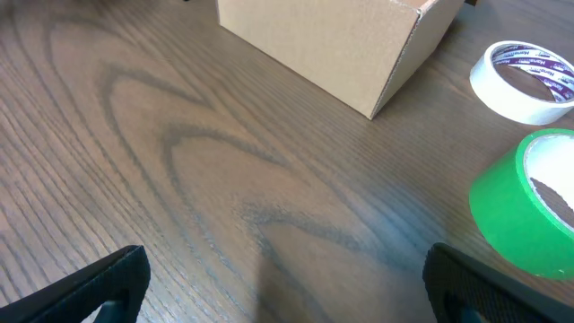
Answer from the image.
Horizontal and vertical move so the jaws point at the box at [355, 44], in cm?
right 5.2 centimetres and up 6.0 centimetres
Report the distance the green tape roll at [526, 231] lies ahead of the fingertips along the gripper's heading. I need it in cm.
6.9 centimetres
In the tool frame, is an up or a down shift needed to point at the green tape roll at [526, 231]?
down
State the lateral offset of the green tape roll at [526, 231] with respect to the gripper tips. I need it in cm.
right 14.6 centimetres
